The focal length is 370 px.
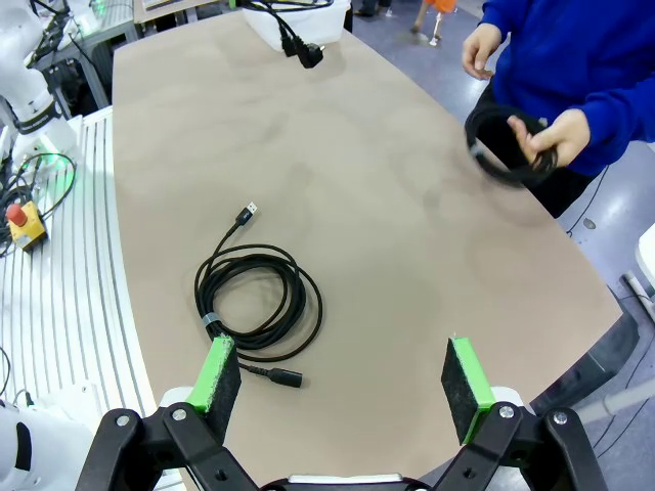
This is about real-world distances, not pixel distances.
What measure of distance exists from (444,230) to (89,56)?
196.0 cm

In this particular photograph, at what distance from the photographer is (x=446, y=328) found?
405mm

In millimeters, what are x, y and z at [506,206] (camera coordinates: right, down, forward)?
(266, -70, 510)

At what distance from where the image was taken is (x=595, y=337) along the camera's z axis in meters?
0.393

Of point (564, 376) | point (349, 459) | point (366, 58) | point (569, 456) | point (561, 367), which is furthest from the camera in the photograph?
point (564, 376)

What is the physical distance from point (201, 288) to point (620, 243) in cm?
208.7

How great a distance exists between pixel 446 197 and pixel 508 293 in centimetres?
16.5

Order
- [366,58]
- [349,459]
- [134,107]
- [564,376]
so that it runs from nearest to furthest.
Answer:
[349,459] → [134,107] → [366,58] → [564,376]

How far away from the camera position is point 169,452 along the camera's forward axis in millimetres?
86

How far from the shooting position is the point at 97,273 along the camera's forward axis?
0.604 m

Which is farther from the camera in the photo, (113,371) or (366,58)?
(366,58)

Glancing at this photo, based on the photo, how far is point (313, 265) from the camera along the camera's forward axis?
450 millimetres

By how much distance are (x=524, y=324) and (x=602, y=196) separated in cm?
198.4

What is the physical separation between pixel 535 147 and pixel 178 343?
522 mm

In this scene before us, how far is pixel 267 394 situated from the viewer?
362mm

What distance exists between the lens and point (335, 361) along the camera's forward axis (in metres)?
0.384

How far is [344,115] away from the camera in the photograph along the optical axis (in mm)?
619

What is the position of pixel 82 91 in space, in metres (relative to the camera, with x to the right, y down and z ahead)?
(-1.685, -1.105, 1.966)

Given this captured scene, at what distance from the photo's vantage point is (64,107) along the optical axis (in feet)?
5.653

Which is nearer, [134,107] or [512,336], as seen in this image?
[512,336]

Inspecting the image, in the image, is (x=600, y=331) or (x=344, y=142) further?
(x=344, y=142)

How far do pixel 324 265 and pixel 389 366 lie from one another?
0.477 feet

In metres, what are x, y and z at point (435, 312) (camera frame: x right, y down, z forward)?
(0.124, 0.069, 0.416)
